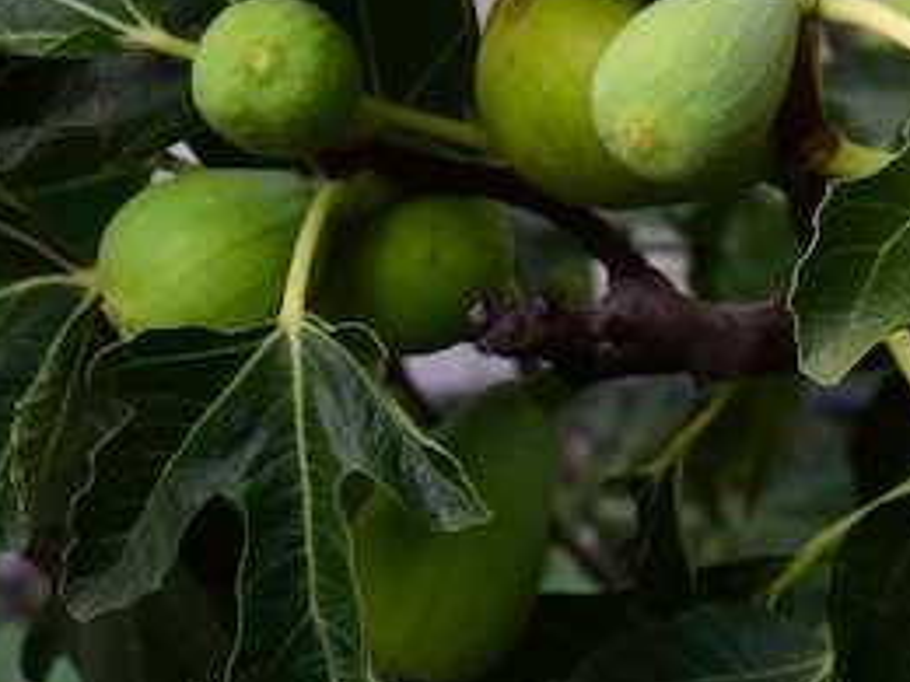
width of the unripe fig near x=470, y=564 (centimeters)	3.7
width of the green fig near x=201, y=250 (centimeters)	3.0
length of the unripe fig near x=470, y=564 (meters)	0.066
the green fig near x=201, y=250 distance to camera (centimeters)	64.6
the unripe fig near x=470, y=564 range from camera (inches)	27.0
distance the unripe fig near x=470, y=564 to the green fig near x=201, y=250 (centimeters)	8.6
